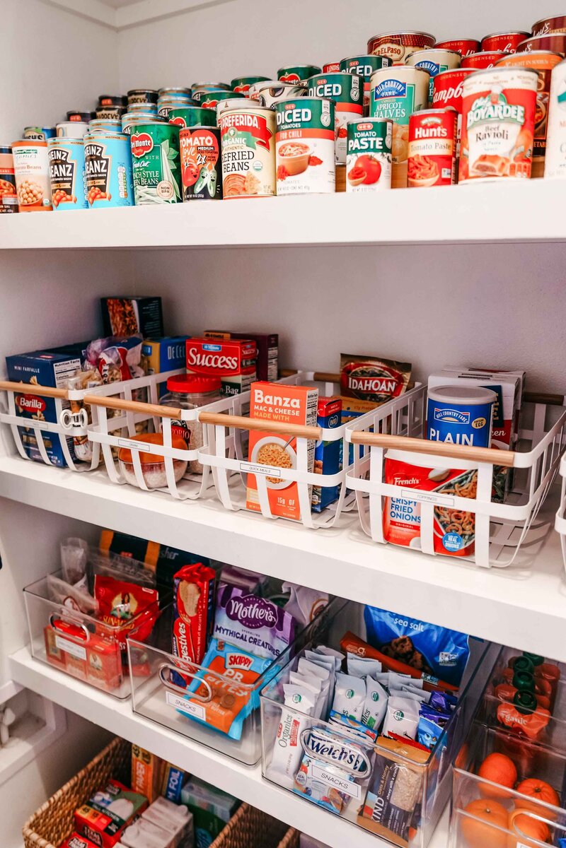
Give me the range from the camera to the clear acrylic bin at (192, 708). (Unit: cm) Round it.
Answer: That's 136 cm.
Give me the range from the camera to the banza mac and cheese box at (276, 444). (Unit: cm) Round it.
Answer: That's 122 cm.
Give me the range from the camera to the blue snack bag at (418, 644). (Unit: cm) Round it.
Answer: That's 134 cm.
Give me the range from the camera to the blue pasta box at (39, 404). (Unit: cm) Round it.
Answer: That's 144 cm.
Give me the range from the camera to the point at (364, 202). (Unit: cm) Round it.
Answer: That's 106 cm.
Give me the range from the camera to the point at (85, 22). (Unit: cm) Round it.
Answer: That's 157 cm.
